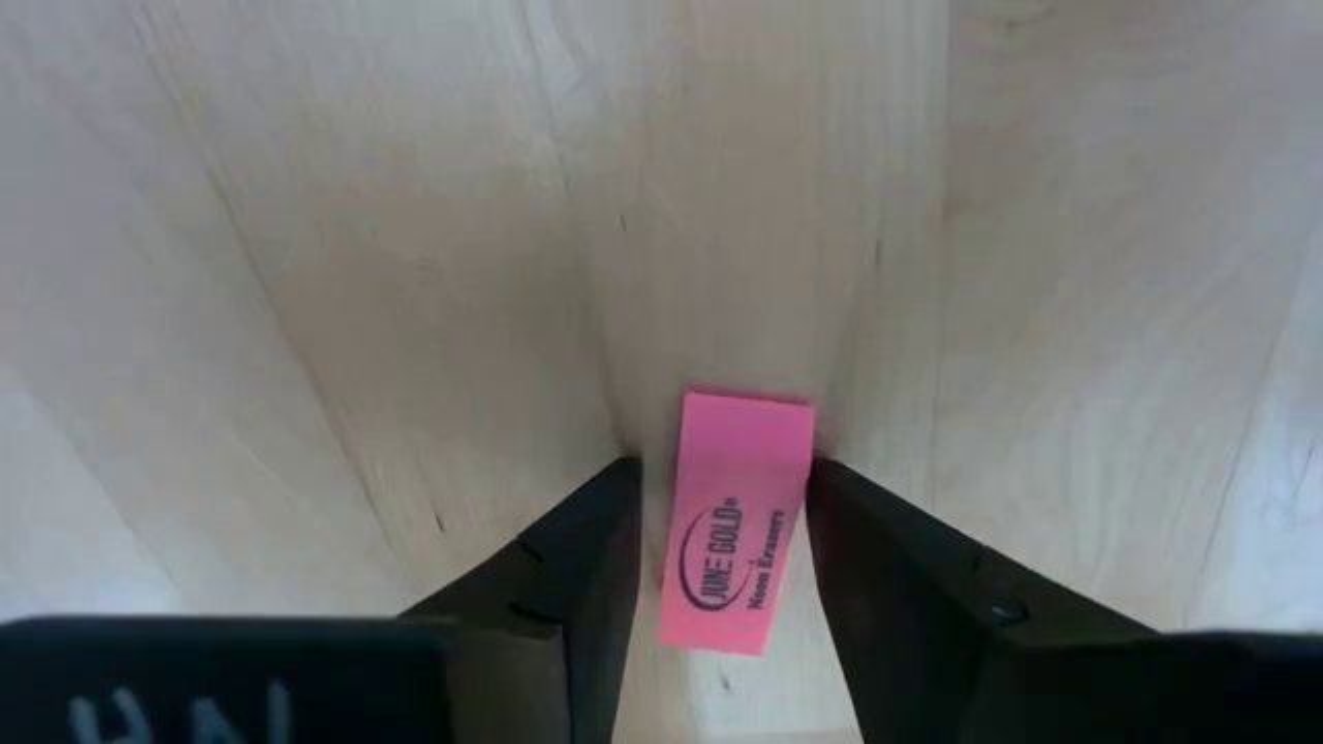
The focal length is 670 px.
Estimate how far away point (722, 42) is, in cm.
7.7
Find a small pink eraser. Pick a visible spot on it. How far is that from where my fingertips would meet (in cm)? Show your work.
Where the fingertips would meet: at (729, 496), depth ≈ 11.0 cm
Small pink eraser: at (747, 437), depth ≈ 9.8 cm
Ahead = object depth - fingertip depth = 9.8 - 11.0 = -1.2 cm
Right of the fingertips ≈ 0.2 cm
Down from the fingertips ≈ -1.1 cm
Distance = sqrt(ahead^2 + right^2 + down^2) = sqrt((-1.2)^2 + 0.2^2 + (-1.1)^2) = 1.6 cm
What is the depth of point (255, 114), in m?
0.083
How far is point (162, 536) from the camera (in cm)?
12.1
